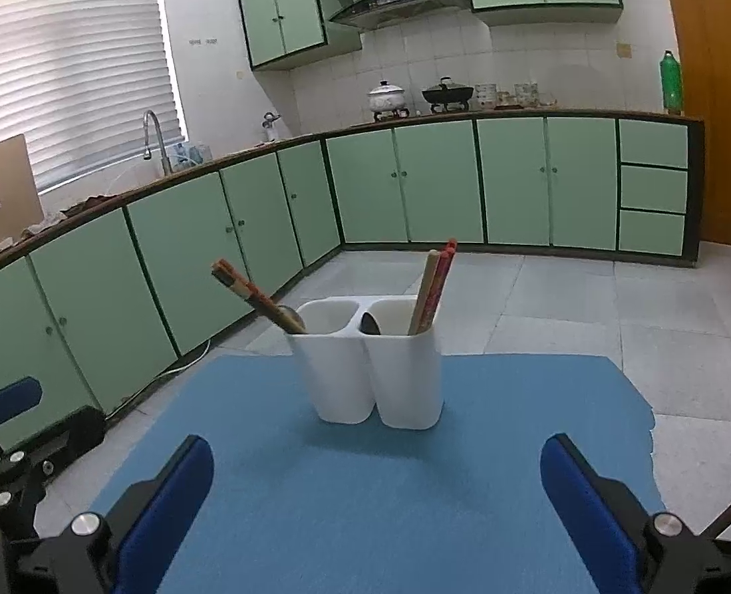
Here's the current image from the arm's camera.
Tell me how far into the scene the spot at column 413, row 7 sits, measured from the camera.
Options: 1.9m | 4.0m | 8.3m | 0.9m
1.9m
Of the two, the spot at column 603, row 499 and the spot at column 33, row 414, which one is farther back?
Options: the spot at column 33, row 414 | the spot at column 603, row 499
the spot at column 33, row 414
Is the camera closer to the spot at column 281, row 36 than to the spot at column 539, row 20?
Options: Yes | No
No
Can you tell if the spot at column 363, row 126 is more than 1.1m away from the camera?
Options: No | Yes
Yes
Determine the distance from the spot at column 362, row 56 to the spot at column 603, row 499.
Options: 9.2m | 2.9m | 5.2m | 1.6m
2.9m
